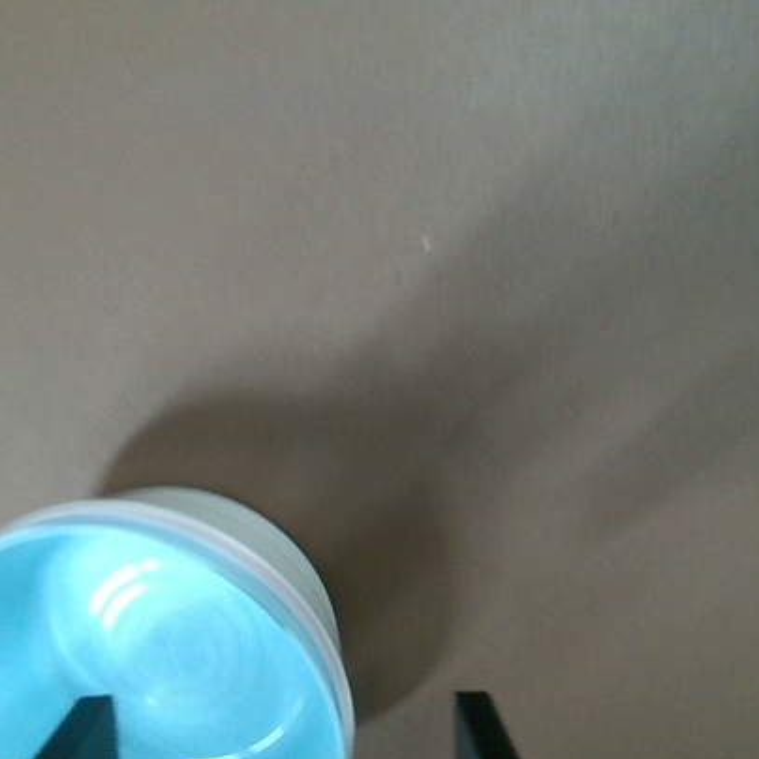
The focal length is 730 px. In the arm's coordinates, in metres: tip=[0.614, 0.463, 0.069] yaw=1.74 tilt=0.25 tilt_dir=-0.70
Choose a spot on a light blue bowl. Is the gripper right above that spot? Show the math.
Light blue bowl: pixel (160, 600)
Where the gripper would land: (325, 617)
Error right in the picture ≈ -0.050 m
Error up in the picture ≈ 0.002 m
Picture right, in the arm's axes = (cos(yaw), sin(yaw)) = (cos(1.74), sin(1.74)) = (-0.168, 0.986)
Picture up, in the arm's axes = (-sin(yaw), cos(yaw)) = (-0.986, -0.168)
Move = error right × picture right + error up × picture up = -0.050 × (-0.168, 0.986) + 0.002 × (-0.986, -0.168) = (0.006, -0.050) m
New position = tip + move = (0.614, 0.463) + (0.006, -0.050) = (0.620, 0.413) m
Distance to move = √(0.006² + (-0.050)²) = 0.050 m
Lined up (within 0.02 m)? 0.050 ≥ 0.02, so no
